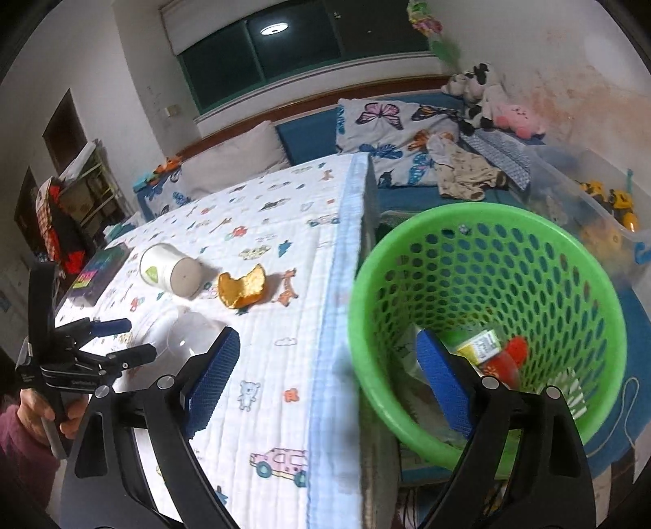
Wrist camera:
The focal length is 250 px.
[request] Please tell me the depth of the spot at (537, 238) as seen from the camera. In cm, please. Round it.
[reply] about 21cm
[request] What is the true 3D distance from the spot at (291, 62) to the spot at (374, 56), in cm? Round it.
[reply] about 66cm
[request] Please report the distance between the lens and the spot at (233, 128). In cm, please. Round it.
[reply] about 144cm
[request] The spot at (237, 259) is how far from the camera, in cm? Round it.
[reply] about 33cm
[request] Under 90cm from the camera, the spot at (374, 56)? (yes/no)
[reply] no
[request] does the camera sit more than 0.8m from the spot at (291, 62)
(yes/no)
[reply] yes
